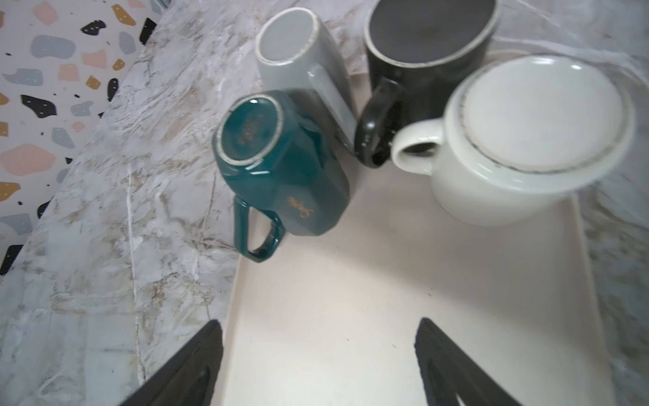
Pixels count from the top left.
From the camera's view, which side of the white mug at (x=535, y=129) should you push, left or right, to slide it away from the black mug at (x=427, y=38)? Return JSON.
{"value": "left"}
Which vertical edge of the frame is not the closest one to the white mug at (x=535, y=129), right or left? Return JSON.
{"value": "left"}
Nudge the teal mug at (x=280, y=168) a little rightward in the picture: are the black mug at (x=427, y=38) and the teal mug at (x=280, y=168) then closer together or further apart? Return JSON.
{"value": "closer together"}
